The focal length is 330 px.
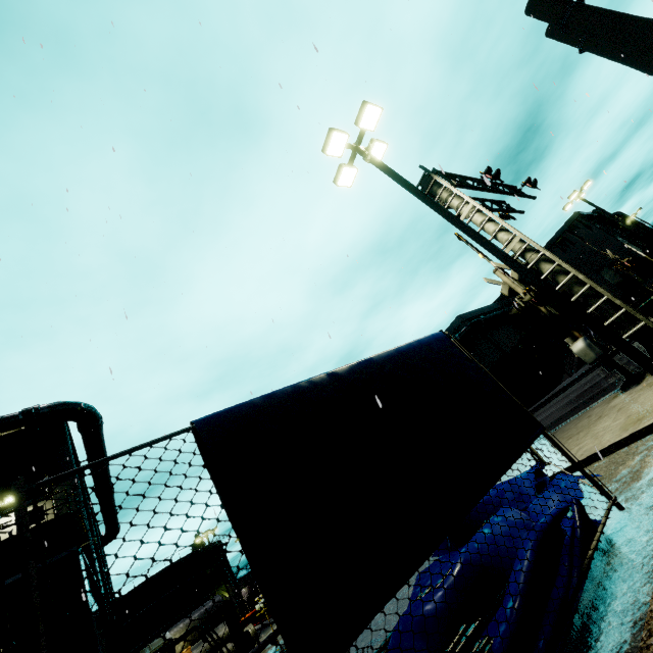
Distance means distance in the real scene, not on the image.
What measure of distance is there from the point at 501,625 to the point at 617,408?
7507mm

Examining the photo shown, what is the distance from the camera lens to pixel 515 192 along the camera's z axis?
14.7 m

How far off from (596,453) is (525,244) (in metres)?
5.74

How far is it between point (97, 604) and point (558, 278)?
19.9 metres

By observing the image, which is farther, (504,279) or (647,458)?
(504,279)

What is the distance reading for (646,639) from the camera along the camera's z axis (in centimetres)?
234

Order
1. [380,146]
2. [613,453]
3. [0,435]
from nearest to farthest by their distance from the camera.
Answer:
[613,453] → [380,146] → [0,435]

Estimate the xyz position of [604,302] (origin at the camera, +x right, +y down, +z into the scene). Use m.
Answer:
(7.29, -0.63, 8.56)

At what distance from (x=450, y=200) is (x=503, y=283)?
348cm

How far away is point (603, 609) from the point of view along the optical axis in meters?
2.94

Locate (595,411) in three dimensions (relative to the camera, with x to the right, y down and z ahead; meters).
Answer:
(7.83, 2.48, 9.51)

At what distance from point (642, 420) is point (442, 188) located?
830 centimetres

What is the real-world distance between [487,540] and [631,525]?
1851 mm

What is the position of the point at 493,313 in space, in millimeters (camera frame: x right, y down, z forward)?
(18330, -1401, 35875)

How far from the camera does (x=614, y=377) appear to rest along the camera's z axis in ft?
47.5

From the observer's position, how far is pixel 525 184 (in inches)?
592

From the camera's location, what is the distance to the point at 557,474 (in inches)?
247

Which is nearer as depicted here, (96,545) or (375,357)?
(375,357)

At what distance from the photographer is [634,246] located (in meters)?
51.2

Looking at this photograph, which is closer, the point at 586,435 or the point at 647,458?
the point at 647,458

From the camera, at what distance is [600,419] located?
27.1ft

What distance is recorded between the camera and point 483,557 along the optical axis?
4586 millimetres

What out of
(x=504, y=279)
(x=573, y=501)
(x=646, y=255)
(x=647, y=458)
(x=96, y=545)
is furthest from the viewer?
(x=646, y=255)
